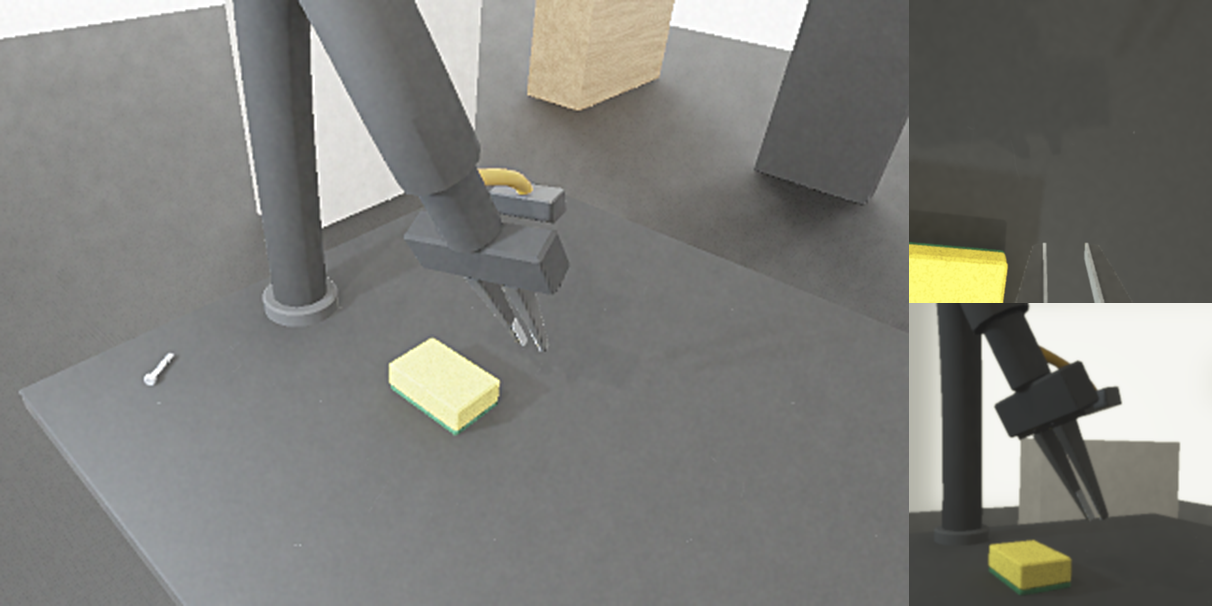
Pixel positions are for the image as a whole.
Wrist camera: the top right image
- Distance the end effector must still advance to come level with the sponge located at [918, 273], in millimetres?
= 19
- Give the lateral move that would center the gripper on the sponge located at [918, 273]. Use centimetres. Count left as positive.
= +8.4
